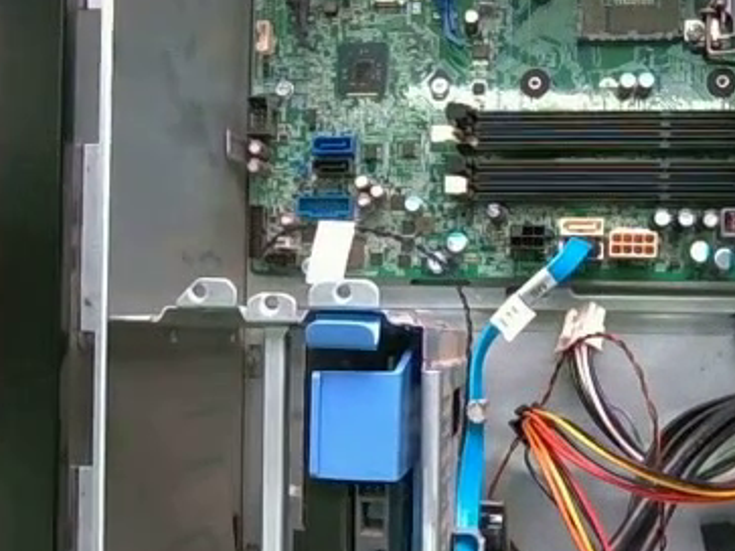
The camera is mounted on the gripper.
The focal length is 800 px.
| the surface at (100, 396) distance from lens | 8 inches. |
| the surface at (248, 491) distance from lens | 14 inches. |
| the surface at (35, 475) distance from lens | 7 inches. |
